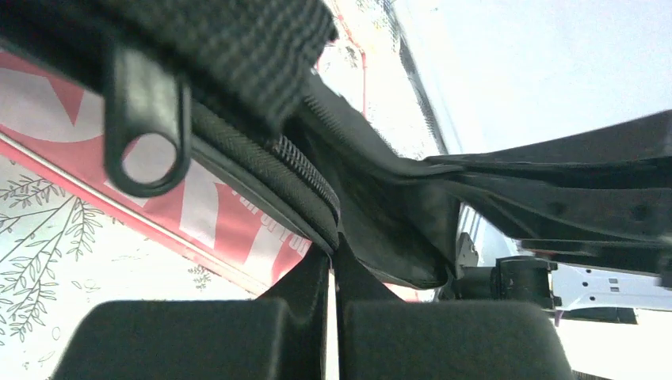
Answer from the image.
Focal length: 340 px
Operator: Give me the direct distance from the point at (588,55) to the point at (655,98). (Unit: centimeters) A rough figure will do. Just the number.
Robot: 13
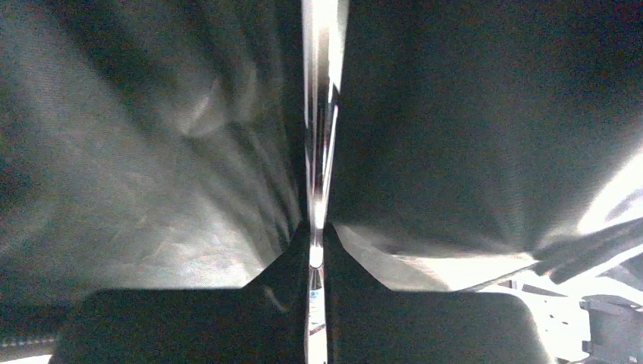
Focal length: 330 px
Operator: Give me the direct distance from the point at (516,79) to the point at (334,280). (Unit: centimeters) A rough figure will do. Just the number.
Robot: 10
